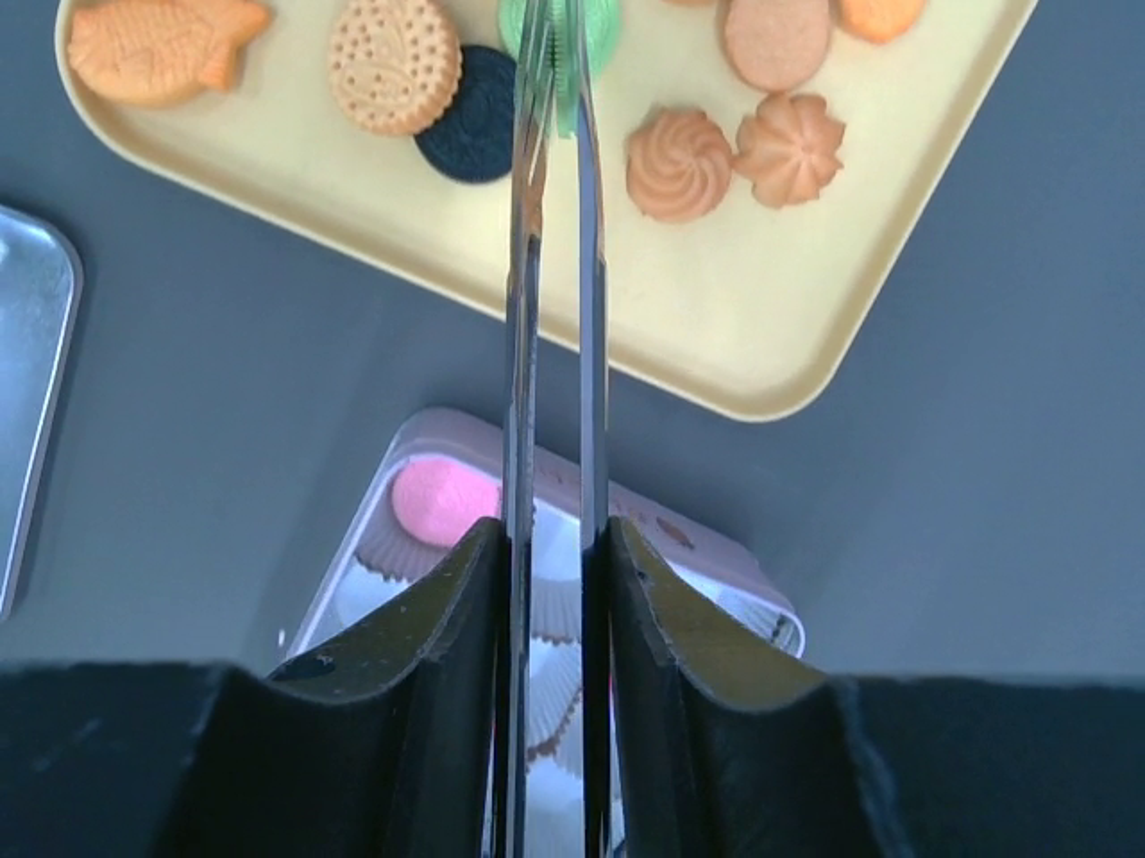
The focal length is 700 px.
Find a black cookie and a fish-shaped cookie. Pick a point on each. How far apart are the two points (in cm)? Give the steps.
Black cookie: at (467, 143), depth ≈ 25.0 cm
Fish-shaped cookie: at (140, 52), depth ≈ 22.5 cm
Offset in the image plane ≈ 10.5 cm
Depth offset = 25.0 − 22.5 = 2.5 cm
Straight-line distance = √(offset in the image plane² + depth offset²) = √(10.5² + 2.5²) = 10.8 cm
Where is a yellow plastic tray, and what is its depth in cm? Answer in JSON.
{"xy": [737, 308], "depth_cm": 29.5}
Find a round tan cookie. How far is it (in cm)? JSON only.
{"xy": [396, 49], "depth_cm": 23.2}
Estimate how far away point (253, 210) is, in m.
0.251
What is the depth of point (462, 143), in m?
0.250
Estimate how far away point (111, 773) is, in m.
0.031
